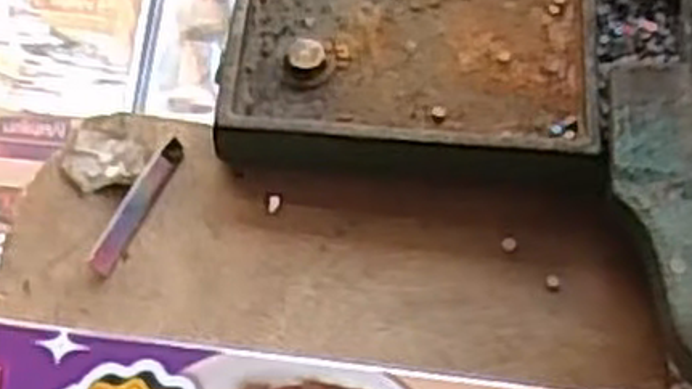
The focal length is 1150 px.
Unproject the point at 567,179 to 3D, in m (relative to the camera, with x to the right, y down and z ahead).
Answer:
(0.079, -0.005, 0.405)

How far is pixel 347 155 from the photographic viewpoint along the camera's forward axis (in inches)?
15.77

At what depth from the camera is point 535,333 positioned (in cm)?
38.2

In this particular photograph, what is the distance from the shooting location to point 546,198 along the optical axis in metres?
0.404

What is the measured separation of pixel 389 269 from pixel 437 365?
38 millimetres

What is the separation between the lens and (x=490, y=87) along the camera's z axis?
1.353 feet

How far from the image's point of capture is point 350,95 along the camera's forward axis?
409 millimetres

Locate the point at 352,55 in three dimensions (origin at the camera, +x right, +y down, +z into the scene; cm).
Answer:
(0.2, -5.1, 41.8)

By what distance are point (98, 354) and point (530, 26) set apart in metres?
0.193

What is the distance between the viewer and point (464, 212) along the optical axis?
402 mm

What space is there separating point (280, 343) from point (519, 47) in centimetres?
14.0

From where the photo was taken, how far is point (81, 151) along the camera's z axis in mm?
404

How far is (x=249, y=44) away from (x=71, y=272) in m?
0.102

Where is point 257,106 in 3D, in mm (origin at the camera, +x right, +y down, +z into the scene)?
(-31, -31, 406)

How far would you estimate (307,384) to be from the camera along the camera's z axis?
0.365 meters

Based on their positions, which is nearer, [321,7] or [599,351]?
[599,351]

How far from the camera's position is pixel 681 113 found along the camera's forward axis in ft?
1.259

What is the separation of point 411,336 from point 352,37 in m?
0.114

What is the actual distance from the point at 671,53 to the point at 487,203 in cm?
9.0

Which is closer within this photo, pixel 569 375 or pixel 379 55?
pixel 569 375

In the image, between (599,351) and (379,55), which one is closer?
(599,351)
